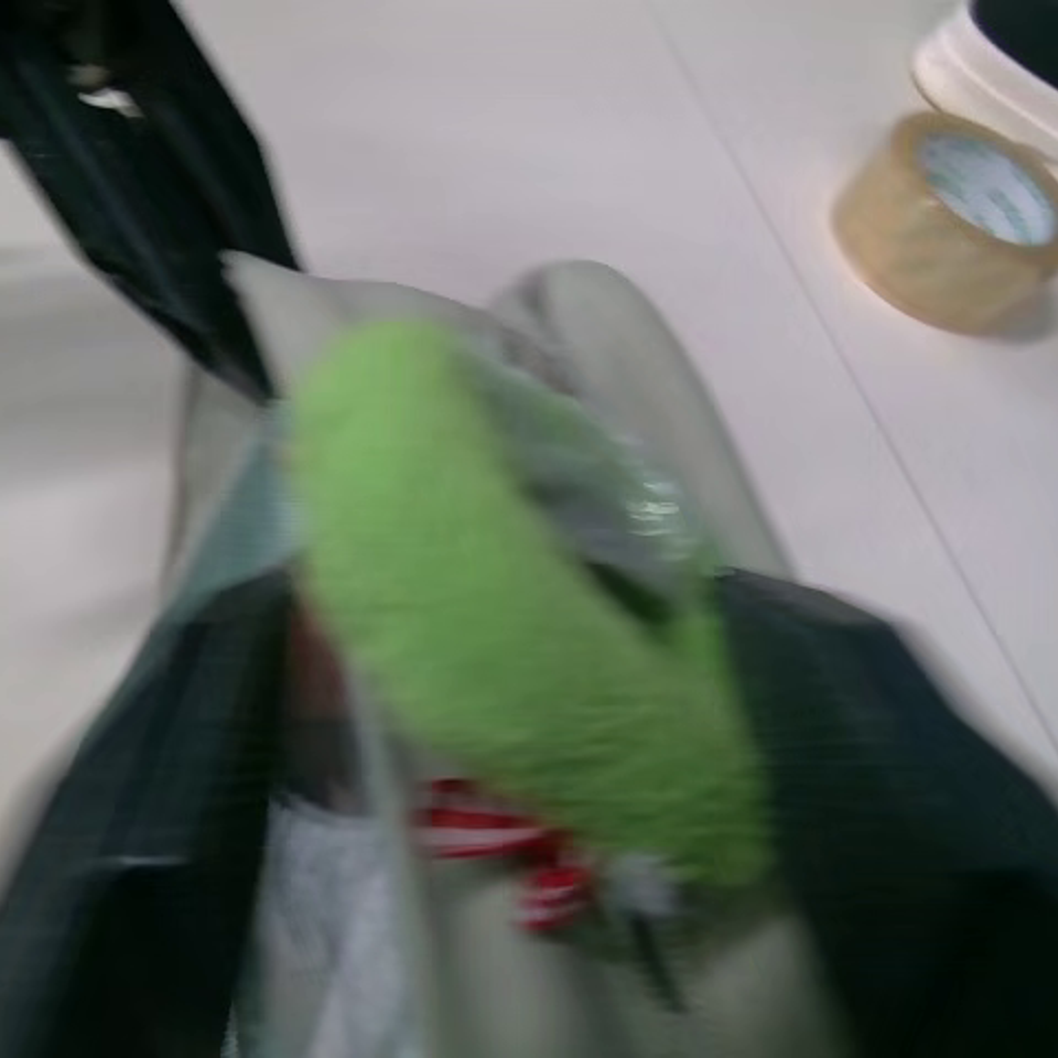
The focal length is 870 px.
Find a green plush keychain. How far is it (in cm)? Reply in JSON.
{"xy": [580, 699], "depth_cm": 8.1}
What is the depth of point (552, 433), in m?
0.104
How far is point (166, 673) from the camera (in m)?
0.076
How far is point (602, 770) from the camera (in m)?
0.081
